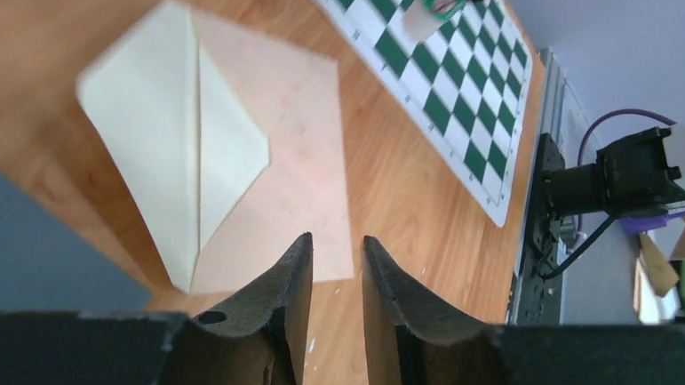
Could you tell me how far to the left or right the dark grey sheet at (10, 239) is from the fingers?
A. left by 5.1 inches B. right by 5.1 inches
A. left by 5.1 inches
